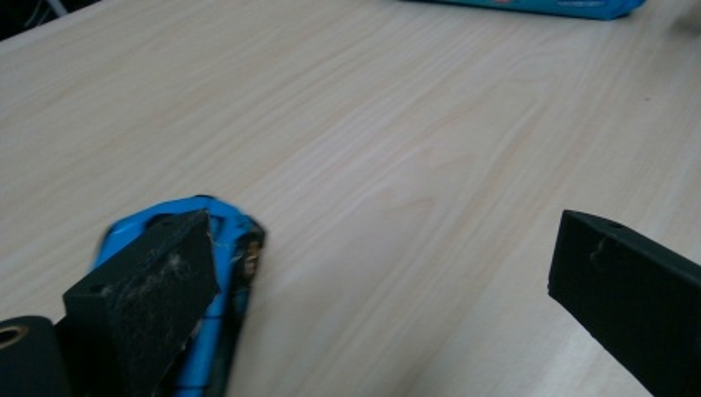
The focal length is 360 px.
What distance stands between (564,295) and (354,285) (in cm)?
10.0

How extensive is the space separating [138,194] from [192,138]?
4.9 cm

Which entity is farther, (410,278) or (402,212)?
(402,212)

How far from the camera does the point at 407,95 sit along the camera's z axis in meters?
0.245

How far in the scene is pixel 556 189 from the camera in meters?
0.198

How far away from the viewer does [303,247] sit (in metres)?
0.183

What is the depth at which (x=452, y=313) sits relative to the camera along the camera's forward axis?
16.2 cm

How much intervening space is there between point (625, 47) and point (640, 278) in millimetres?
282

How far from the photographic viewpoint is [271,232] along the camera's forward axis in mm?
189

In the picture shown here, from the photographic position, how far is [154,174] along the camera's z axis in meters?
0.214

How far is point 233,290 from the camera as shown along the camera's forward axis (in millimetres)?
151

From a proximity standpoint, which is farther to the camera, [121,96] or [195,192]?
[121,96]

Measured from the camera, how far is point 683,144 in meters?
0.212

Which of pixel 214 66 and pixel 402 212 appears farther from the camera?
pixel 214 66

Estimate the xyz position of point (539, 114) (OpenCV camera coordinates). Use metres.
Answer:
(0.122, -0.054, 0.231)

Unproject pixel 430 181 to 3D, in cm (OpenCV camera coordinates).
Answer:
(4.5, -1.0, 20.4)
